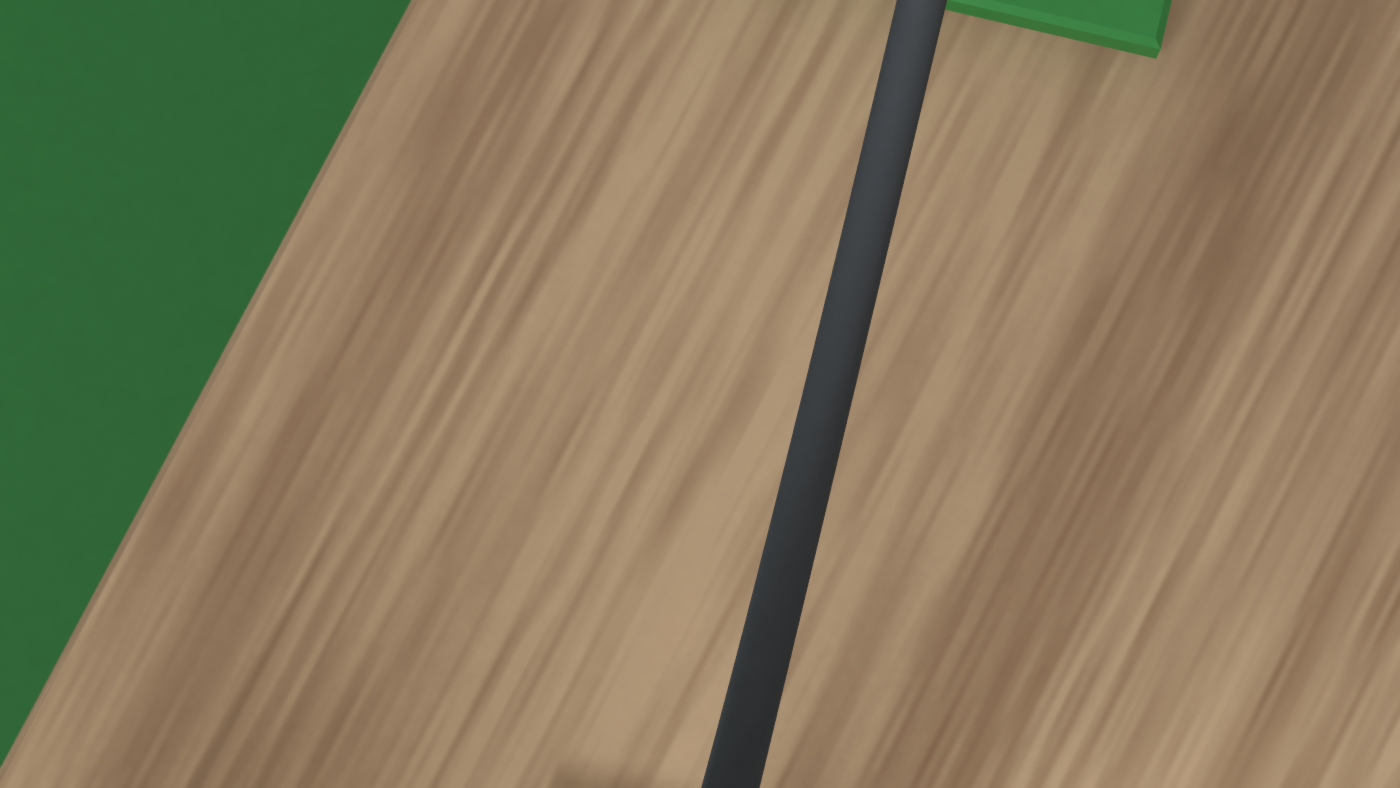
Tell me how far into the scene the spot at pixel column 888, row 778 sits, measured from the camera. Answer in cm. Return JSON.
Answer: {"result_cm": 108.1}
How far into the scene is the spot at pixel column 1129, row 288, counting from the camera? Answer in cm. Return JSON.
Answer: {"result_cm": 109.8}
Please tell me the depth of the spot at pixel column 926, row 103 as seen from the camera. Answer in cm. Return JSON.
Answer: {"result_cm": 110.5}
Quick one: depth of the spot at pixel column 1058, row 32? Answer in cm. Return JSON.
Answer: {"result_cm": 110.2}
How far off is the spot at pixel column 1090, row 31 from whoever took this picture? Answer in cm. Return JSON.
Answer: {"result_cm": 109.4}
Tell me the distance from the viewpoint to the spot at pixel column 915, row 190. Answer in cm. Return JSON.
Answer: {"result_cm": 110.2}
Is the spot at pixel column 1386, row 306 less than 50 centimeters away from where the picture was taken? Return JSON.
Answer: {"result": false}
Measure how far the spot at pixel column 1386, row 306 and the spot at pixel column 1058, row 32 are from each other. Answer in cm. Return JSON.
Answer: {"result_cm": 10.9}
